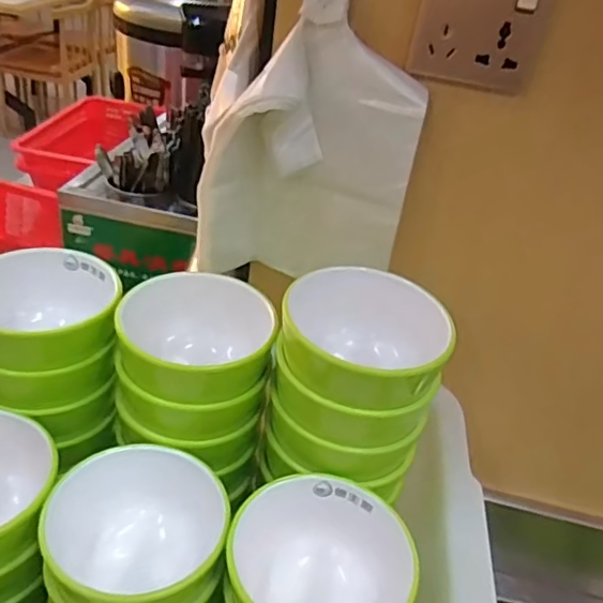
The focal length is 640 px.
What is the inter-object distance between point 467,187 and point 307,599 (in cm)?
33.1

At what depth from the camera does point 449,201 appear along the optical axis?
533 millimetres

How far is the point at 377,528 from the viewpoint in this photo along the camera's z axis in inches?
16.24

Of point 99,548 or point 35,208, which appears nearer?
point 99,548

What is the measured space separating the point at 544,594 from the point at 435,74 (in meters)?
0.670

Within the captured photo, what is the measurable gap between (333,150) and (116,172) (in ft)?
1.552

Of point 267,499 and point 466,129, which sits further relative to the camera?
point 466,129

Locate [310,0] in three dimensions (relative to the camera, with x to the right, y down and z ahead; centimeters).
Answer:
(0.6, -21.6, 45.5)

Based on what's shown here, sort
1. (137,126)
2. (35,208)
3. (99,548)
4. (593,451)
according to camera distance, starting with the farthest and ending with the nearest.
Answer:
(35,208)
(137,126)
(593,451)
(99,548)

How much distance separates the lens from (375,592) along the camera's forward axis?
40.6cm

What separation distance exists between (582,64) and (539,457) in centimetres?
37.9

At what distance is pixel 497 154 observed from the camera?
508mm

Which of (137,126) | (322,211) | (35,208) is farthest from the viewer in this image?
(35,208)

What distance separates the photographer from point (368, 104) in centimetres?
47.4

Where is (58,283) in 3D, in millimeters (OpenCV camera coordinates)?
(-186, -14, 486)

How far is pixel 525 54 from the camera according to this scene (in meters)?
0.455

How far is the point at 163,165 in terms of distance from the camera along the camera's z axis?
87.2cm

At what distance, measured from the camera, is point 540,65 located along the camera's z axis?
18.36 inches

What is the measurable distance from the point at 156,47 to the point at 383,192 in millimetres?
1211

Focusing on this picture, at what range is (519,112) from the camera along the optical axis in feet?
1.593

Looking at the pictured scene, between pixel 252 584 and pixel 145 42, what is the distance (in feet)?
4.620

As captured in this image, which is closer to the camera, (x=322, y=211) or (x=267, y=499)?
(x=267, y=499)

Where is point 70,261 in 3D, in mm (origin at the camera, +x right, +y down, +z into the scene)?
(-179, -31, 491)
